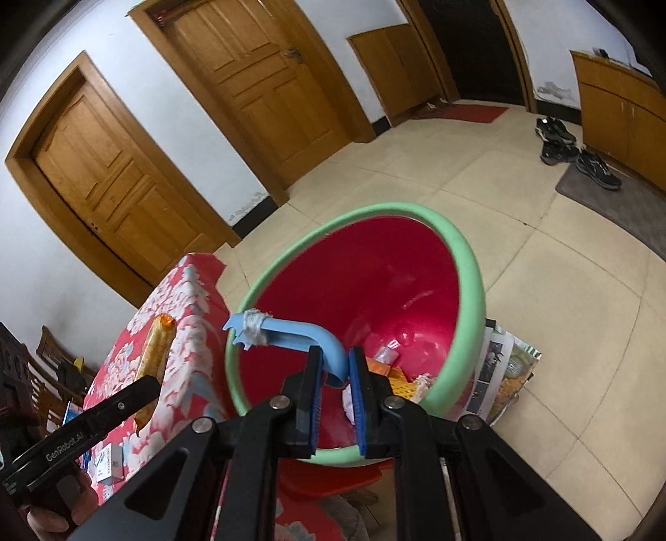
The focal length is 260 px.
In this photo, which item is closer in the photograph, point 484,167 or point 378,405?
point 378,405

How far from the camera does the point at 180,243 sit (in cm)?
172.4

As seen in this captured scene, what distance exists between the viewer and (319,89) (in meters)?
1.595

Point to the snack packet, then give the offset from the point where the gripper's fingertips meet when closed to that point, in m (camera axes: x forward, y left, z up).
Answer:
[154,353], offset (0.025, 0.137, -0.012)

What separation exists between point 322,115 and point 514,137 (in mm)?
1455

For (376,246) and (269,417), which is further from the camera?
(376,246)

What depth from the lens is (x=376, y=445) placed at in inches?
2.55

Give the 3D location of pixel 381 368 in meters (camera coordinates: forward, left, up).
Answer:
(0.346, -0.067, -0.111)

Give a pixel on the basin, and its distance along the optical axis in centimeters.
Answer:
[465, 266], 14.7 centimeters

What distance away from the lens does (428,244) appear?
22.1 cm

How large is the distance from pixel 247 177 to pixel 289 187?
17.76 inches

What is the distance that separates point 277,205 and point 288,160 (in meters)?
0.421

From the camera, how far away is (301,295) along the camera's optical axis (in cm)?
32.5

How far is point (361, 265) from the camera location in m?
0.317

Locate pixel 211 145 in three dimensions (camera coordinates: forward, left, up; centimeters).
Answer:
(130.4, 77.6, 91.2)

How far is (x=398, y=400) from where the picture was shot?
7.7 cm

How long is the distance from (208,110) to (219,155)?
1.072ft

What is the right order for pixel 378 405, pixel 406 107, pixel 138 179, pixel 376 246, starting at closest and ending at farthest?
1. pixel 378 405
2. pixel 376 246
3. pixel 138 179
4. pixel 406 107

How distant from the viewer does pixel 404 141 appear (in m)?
1.541
